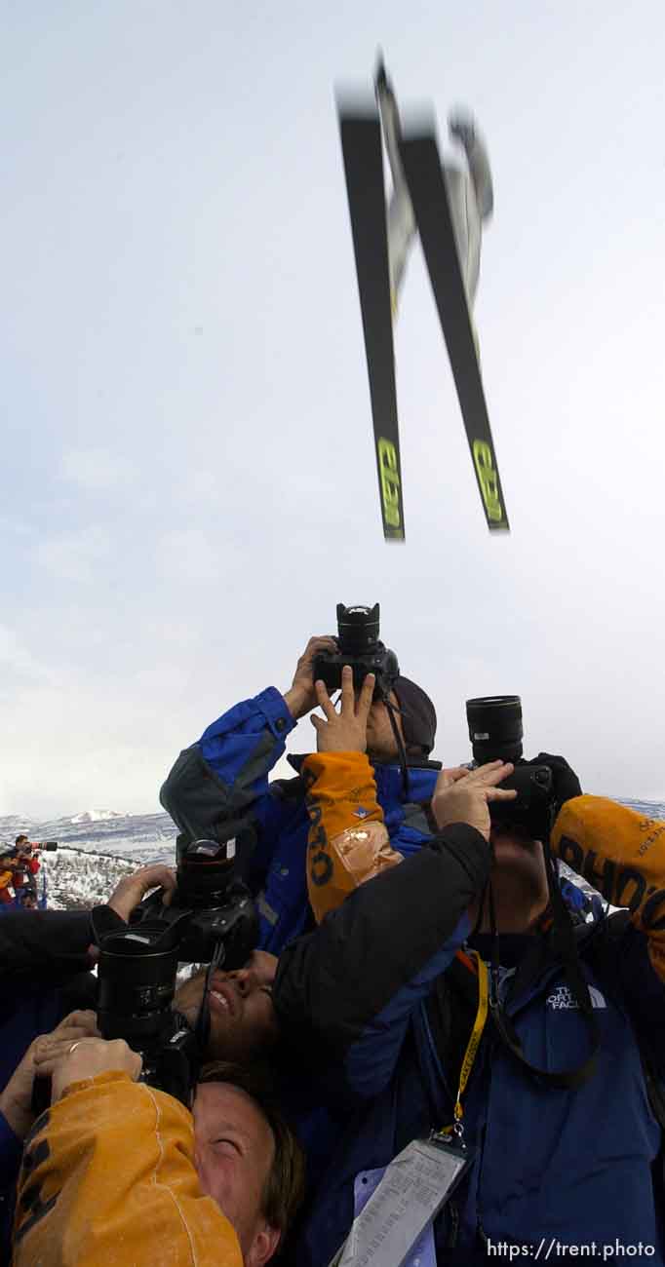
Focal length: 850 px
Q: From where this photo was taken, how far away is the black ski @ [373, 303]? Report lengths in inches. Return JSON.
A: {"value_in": 159.3}
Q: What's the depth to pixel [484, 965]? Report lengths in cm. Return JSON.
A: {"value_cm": 214.7}
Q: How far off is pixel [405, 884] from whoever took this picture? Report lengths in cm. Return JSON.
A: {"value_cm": 196.0}
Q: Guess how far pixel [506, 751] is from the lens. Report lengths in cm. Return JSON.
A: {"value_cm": 238.3}
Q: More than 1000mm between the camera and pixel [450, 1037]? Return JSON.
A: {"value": true}
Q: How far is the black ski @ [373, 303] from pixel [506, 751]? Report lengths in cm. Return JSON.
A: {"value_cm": 255.1}
